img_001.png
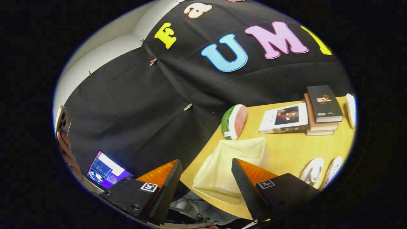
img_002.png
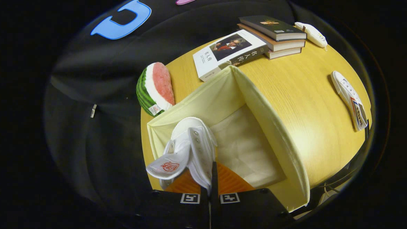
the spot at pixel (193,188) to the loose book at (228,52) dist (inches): 15.7
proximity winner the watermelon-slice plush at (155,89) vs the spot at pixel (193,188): spot at pixel (193,188)
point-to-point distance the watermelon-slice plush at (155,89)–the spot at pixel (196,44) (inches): 16.9
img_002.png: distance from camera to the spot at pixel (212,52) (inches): 14.2
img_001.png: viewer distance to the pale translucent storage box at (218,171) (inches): 15.2
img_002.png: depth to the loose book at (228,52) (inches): 12.5
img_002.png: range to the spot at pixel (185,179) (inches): 3.8
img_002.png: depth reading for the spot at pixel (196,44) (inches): 21.5
